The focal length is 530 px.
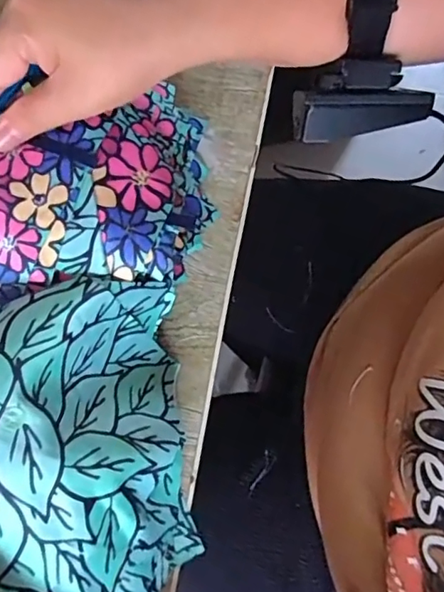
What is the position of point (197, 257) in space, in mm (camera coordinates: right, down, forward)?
(-17, -26, 347)

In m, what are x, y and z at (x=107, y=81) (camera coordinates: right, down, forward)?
(-0.056, -0.104, 0.244)

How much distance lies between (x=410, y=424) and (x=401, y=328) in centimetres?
8.2

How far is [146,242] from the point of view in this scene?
10.80 inches

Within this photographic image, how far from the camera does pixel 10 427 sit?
0.236 meters

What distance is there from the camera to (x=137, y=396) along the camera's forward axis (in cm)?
29.9

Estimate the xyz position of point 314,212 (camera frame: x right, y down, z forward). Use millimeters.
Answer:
(84, -79, 489)

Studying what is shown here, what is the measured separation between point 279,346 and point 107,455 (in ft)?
0.920

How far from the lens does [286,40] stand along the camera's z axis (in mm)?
260

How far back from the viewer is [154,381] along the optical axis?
31.3cm

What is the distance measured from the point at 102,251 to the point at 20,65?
100 mm

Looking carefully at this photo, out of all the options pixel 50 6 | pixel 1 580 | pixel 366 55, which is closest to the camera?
pixel 50 6

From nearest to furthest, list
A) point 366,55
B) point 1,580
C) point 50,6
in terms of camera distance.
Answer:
point 50,6 < point 1,580 < point 366,55

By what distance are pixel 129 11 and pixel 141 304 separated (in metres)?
0.150

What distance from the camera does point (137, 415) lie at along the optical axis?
0.286 m

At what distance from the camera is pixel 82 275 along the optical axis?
0.271 metres

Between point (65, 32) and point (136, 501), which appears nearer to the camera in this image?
point (65, 32)

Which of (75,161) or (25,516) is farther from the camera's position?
(75,161)

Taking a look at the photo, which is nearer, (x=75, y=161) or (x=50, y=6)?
(x=50, y=6)

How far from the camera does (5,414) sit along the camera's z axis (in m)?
0.236

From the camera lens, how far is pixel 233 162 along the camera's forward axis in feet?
1.192

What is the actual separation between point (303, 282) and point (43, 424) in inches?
11.89

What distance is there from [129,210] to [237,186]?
0.347 feet
